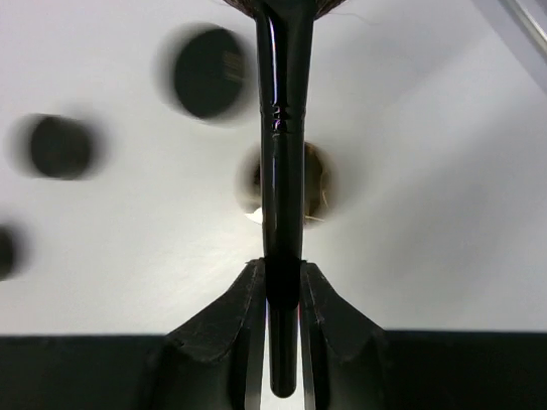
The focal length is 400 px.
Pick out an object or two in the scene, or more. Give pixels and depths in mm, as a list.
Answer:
- slim black brush (284, 126): 113 mm

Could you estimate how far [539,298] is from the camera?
25.2 cm

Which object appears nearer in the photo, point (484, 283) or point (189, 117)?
point (484, 283)

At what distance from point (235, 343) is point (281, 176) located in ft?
0.187

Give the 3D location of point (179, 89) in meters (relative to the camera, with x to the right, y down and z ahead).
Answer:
(-0.064, -0.079, 0.273)

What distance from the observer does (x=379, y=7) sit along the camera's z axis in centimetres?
27.7

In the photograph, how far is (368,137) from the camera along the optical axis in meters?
0.275

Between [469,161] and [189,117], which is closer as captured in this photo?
[469,161]

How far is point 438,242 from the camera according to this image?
265mm

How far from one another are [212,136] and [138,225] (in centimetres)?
8.8

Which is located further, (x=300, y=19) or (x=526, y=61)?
(x=526, y=61)

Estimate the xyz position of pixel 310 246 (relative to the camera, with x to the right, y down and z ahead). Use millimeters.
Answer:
(26, 29, 280)

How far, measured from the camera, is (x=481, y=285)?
0.849 ft

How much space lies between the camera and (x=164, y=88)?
303 millimetres

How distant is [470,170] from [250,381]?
9.16 inches

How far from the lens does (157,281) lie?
0.985ft

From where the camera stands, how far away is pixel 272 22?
10.4cm

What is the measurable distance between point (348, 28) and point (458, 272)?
0.607ft
